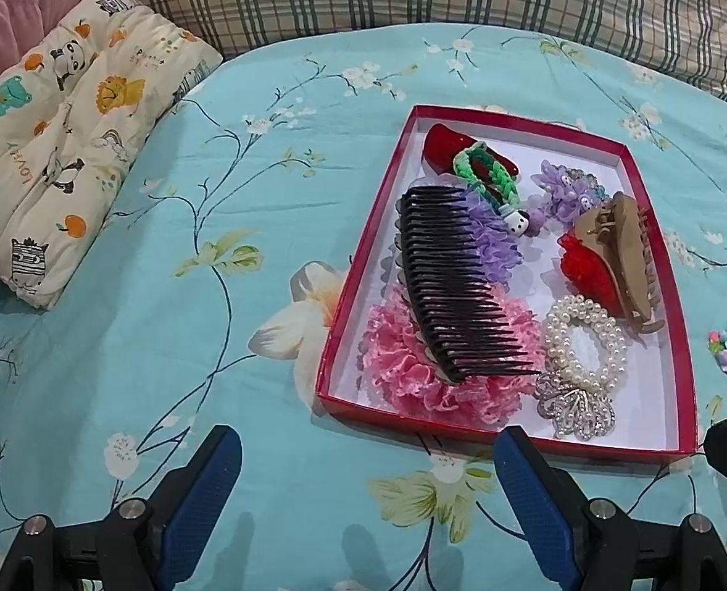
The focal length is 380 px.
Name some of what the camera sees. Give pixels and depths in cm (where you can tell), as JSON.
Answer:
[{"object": "floral turquoise sheet", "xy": [139, 356], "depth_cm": 23.0}, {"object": "red-rimmed white tray", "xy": [370, 233], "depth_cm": 24.1}, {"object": "cartoon-print pillow", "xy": [52, 146]}]

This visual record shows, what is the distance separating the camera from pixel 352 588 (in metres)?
0.137

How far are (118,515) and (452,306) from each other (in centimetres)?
16.2

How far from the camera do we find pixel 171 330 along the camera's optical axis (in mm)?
240

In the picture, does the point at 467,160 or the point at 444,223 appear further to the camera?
the point at 467,160

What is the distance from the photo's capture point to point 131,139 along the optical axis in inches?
14.54

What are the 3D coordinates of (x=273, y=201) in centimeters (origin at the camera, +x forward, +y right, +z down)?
(30.3, -7.4, -7.8)

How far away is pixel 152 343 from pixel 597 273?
11.64 inches

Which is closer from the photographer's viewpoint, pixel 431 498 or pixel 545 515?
pixel 545 515

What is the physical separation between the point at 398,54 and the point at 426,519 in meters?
0.459

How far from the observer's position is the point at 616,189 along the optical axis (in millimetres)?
282

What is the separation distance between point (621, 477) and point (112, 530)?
21.8cm

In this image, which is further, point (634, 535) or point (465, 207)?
point (465, 207)

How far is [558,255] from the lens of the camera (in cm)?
24.5

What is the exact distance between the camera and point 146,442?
19.4cm

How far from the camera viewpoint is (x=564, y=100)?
0.343 m

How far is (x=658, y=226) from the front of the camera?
0.719 ft

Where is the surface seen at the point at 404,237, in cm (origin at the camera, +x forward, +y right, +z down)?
(21.2, 2.3, -3.3)
